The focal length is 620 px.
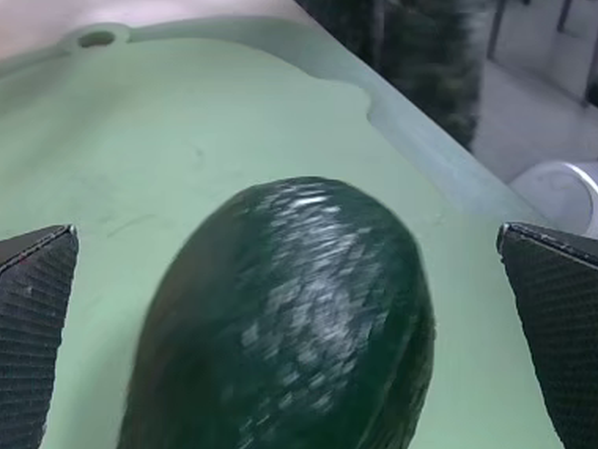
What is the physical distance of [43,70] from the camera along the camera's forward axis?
27.9 cm

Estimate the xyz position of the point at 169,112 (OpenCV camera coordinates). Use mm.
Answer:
(-54, -46, 249)

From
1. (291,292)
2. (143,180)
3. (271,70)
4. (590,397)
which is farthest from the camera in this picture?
(271,70)

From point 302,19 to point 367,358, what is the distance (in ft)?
0.877

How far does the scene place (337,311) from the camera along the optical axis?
0.105 meters

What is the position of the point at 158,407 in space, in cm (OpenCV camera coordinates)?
(-2.3, 2.9, 9.9)

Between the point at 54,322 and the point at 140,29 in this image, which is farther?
the point at 140,29

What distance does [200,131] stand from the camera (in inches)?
9.42

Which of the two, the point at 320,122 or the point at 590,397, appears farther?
the point at 320,122

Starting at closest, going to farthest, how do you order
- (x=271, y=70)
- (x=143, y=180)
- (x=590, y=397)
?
(x=590, y=397)
(x=143, y=180)
(x=271, y=70)

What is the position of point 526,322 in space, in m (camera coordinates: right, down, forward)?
(0.035, 0.015, 0.099)

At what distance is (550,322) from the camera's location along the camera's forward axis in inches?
3.62

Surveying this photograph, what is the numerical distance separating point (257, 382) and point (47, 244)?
0.038 meters

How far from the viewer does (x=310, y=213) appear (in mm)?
124

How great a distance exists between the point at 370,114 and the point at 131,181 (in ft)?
0.331

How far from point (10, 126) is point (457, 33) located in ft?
1.822

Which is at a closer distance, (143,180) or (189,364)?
(189,364)

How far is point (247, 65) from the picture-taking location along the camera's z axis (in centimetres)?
28.3

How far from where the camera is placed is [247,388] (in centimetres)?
9.3

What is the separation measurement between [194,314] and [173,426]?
1.9 centimetres

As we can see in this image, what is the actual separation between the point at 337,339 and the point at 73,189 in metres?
0.141

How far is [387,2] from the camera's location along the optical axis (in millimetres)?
707

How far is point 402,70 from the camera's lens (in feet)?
2.399
